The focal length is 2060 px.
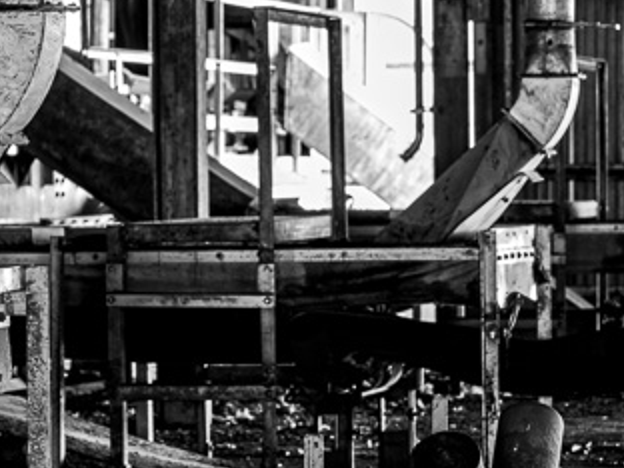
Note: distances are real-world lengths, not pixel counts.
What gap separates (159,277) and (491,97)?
11586mm

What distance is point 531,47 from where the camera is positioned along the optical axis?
11876mm

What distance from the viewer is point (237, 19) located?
27.5 m

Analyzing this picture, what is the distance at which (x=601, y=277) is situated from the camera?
17.5m

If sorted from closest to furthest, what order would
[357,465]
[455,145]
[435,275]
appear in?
[435,275] < [357,465] < [455,145]

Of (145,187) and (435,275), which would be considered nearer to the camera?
(435,275)

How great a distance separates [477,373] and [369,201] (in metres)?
13.2

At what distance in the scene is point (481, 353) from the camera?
33.1 feet

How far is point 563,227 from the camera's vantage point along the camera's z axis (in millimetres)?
14470

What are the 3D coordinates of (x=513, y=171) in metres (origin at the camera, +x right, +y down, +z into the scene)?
(1.09, -0.34, 11.14)

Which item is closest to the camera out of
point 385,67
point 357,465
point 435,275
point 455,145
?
point 435,275

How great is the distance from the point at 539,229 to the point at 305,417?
407 cm

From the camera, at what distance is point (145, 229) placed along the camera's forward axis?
11.0 metres

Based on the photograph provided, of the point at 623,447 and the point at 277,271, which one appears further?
the point at 623,447

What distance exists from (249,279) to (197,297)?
0.33 meters

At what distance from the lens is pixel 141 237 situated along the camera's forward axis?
11.0 meters

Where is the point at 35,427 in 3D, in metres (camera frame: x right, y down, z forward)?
(-0.89, 0.62, 6.62)

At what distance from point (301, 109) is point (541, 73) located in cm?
669

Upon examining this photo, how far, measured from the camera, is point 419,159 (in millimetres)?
21522

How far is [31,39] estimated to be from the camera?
19.9 ft

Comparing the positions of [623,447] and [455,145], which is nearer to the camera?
[623,447]

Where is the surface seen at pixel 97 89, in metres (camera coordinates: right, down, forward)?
(-1.46, -0.98, 13.90)

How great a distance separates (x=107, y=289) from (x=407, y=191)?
8.35 m
